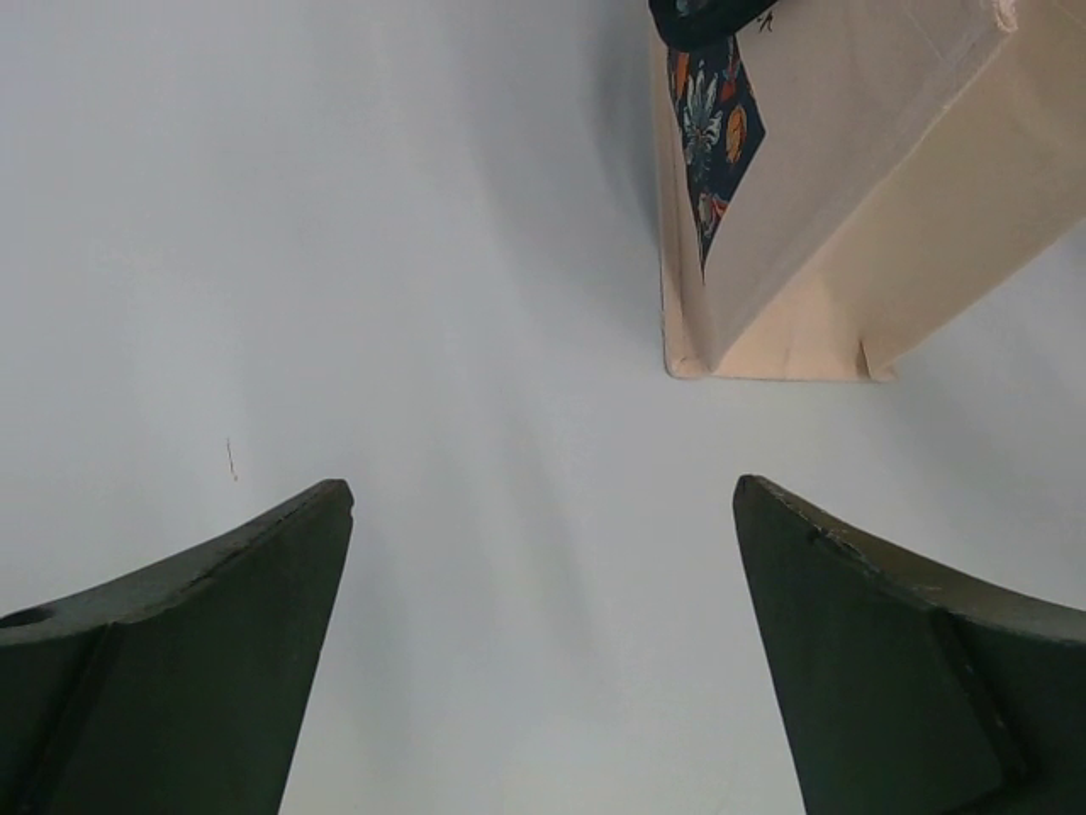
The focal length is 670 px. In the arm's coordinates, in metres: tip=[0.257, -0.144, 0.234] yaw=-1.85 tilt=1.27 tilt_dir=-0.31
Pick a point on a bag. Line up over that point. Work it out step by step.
Bag: pixel (900, 162)
Where the gripper would land: (507, 600)
Gap right in the picture: about 0.124 m
Gap up in the picture: about 0.122 m
Picture right, in the arm's axes = (cos(yaw), sin(yaw)) = (cos(-1.85), sin(-1.85)) = (-0.276, -0.961)
Picture up, in the arm's axes = (-sin(yaw), cos(yaw)) = (0.961, -0.276)
Move = gap right * picture right + gap up * picture up = 0.124 * (-0.276, -0.961) + 0.122 * (0.961, -0.276) = (0.083, -0.153) m
Goal = tip + move = (0.257, -0.144) + (0.083, -0.153) = (0.340, -0.297) m
Distance to move = sqrt(0.083^2 + (-0.153)^2) = 0.174 m
Lined up to begin with (within 0.02 m)? 0.174 >= 0.02, so no
